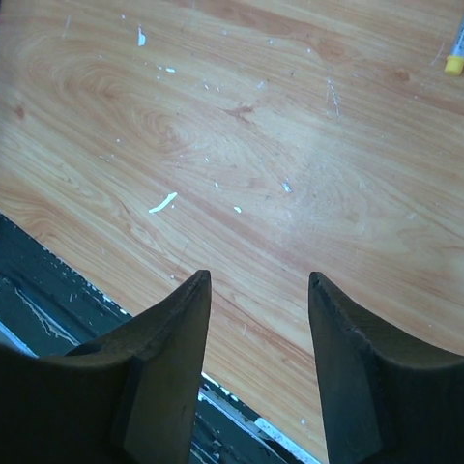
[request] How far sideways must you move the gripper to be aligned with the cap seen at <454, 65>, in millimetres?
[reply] 112 millimetres to the right
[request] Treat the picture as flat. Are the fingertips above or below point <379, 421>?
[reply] Above
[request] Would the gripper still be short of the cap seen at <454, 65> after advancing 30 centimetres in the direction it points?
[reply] No
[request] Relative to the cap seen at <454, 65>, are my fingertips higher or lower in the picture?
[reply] Lower
